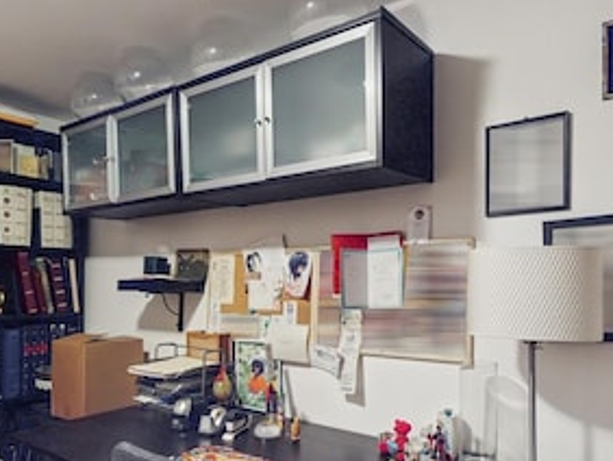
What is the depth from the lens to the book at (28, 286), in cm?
284.6
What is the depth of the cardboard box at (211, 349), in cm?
235.5
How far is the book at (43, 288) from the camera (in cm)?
292.4
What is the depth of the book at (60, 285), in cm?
298.6
